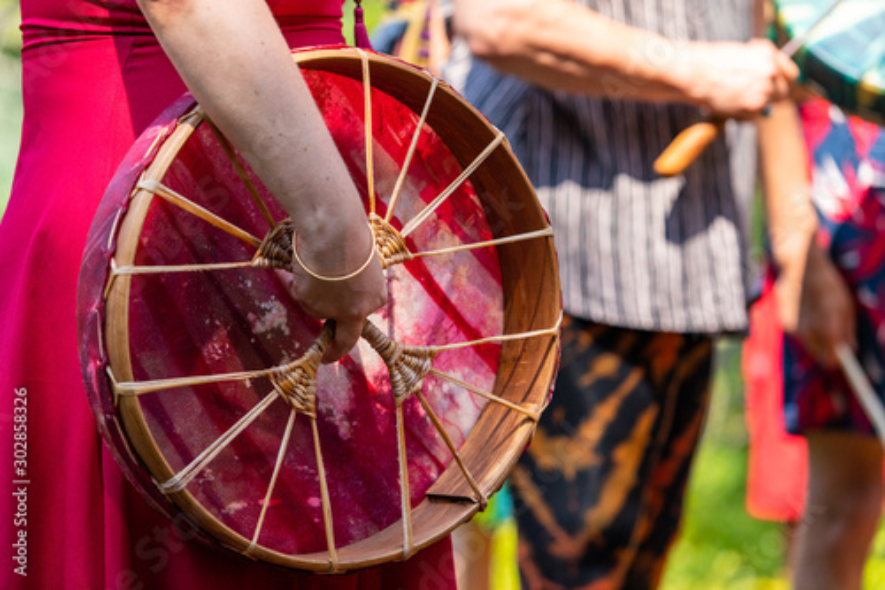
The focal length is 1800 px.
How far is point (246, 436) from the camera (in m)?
1.405
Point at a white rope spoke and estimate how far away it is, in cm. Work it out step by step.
Location: (369, 131)
Edges: (361, 50), (372, 211)
Apparent span = √((372 − 361)² + (211 − 50)²) = 161 px
Actual span ≈ 12.8 cm
Depth = focal length × actual span / apparent span = 1800 × 12.8 / 161 = 143.1 cm
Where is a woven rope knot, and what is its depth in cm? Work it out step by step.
Location: (301, 376)
Edges: (291, 406), (324, 326)
Apparent span = √((324 − 291)² + (406 − 326)²) = 87 px
Actual span ≈ 6.7 cm
Depth = focal length × actual span / apparent span = 1800 × 6.7 / 87 = 138.6 cm
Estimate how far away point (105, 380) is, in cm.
129.5
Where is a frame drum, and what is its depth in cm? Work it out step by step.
Location: (259, 353)
Edges: (135, 481), (521, 169)
Apparent span = √((521 − 135)² + (481 − 169)²) = 496 px
Actual span ≈ 39.6 cm
Depth = focal length × actual span / apparent span = 1800 × 39.6 / 496 = 143.7 cm
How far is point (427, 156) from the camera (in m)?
1.522
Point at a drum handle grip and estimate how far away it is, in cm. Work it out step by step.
Location: (687, 146)
Edges: (657, 172), (724, 119)
Apparent span = √((724 − 657)² + (172 − 119)²) = 85 px
Actual span ≈ 9.3 cm
Depth = focal length × actual span / apparent span = 1800 × 9.3 / 85 = 196.9 cm
